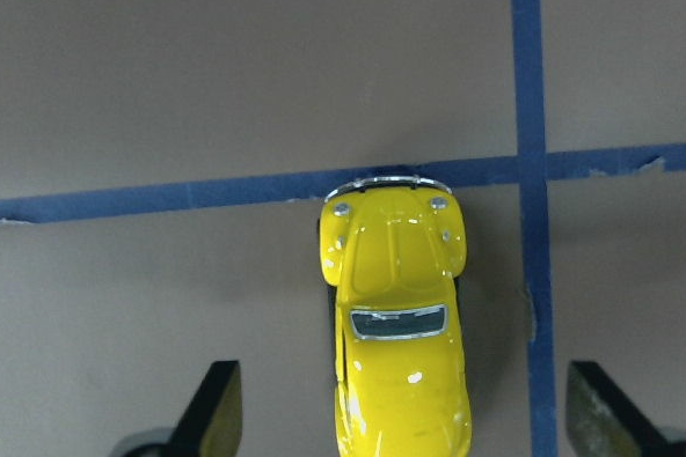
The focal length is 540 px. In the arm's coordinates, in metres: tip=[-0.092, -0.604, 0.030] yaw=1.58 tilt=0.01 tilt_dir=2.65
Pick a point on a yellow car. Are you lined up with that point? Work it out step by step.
Yellow car: pixel (396, 341)
Going straight down, the gripper lands at: (400, 371)
Error right in the picture ~ -0.001 m
Error up in the picture ~ 0.008 m
Picture right, in the arm's axes = (cos(yaw), sin(yaw)) = (cos(1.58), sin(1.58)) = (-0.009, 1.000)
Picture up, in the arm's axes = (-sin(yaw), cos(yaw)) = (-1.000, -0.009)
Move = error right * picture right + error up * picture up = -0.001 * (-0.009, 1.000) + 0.008 * (-1.000, -0.009) = (-0.008, -0.001) m
Target = tip + move = (-0.092, -0.604) + (-0.008, -0.001) = (-0.100, -0.605) m
Distance to move = sqrt((-0.008)**2 + (-0.001)**2) = 0.008 m
Lined up (within 0.02 m)? 0.008 < 0.02, so yes
